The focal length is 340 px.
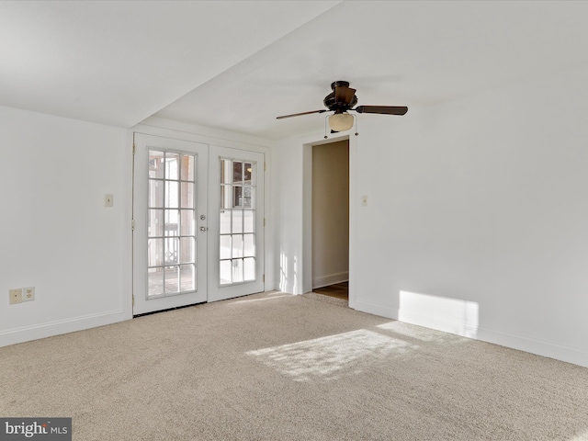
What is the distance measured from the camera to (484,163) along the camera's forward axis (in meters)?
2.98

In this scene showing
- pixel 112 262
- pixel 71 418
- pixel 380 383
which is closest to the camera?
pixel 71 418

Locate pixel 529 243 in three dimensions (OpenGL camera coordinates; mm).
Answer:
(1925, -184, -2740)

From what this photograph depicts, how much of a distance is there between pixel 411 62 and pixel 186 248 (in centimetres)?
304

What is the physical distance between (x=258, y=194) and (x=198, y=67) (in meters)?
2.73

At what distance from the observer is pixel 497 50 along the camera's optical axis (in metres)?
2.24

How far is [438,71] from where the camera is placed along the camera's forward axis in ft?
8.34

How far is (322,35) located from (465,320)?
2.70 metres

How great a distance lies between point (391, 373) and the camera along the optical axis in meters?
2.33

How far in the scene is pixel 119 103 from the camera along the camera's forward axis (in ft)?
9.02

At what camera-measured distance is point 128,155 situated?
3551 millimetres

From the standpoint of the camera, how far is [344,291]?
4.89m

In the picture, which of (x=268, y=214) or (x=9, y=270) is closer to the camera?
(x=9, y=270)

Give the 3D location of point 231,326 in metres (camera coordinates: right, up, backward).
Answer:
(-0.61, -1.05, -3.32)

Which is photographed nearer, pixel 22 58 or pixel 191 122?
pixel 22 58

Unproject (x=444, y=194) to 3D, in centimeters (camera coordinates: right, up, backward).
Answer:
(146, 25, -325)

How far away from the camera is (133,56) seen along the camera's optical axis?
6.39 feet

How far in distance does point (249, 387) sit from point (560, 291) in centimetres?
244

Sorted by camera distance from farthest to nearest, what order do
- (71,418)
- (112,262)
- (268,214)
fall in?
(268,214) > (112,262) > (71,418)

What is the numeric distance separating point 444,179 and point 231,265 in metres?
2.79

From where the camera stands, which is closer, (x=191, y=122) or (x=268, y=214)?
(x=191, y=122)

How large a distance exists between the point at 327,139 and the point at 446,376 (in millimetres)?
2941

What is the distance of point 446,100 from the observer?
10.4 feet
